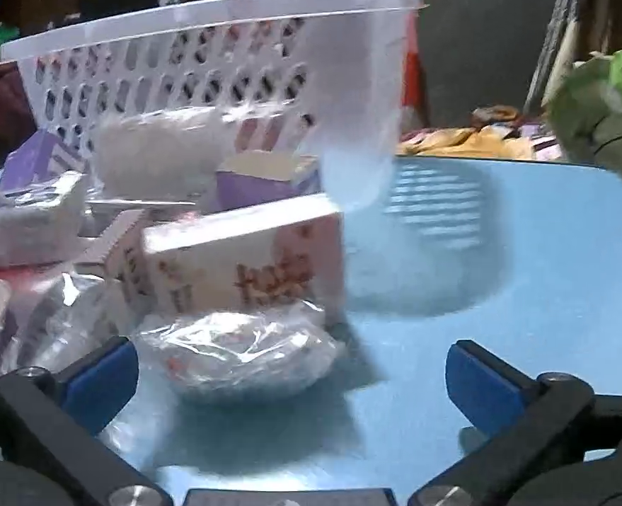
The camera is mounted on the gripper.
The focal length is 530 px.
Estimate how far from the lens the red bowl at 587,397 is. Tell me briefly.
I can't find the red bowl in this picture.
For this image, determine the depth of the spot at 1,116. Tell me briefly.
I'd estimate 94.8cm.
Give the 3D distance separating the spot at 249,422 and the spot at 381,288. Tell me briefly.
I'd say 9.7cm.
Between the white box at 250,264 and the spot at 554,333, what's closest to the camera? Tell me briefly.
Should be the white box at 250,264.
